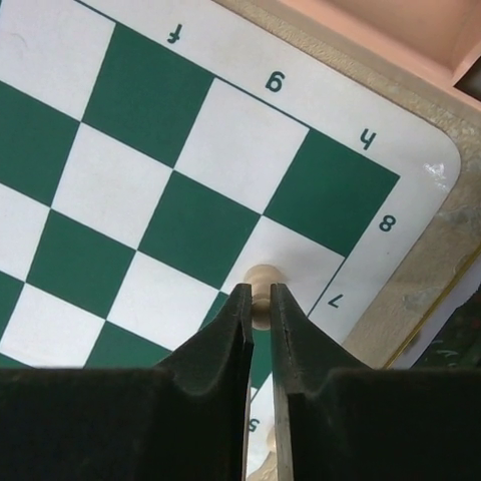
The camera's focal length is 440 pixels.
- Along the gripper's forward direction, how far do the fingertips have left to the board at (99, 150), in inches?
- About 1.8 inches, forward only.
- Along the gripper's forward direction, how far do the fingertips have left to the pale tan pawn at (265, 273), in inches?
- About 0.7 inches, forward only.
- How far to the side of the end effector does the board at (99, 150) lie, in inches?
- Around 2.3 inches to the left.
